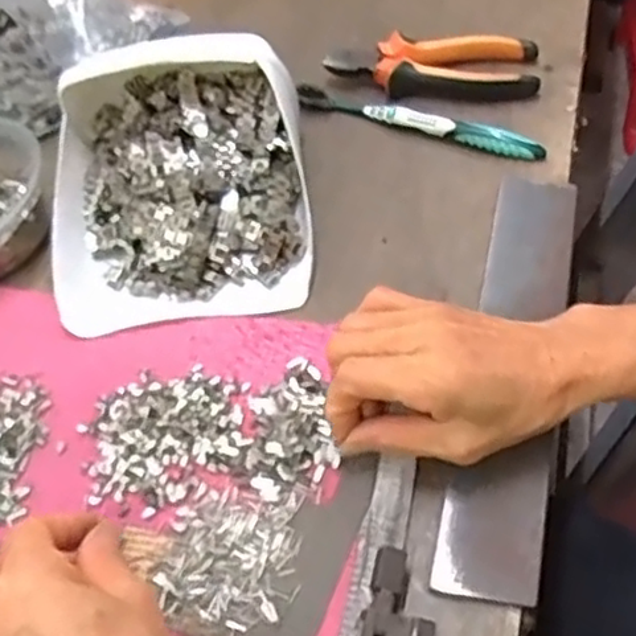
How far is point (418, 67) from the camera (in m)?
0.57
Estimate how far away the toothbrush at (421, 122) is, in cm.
55.3
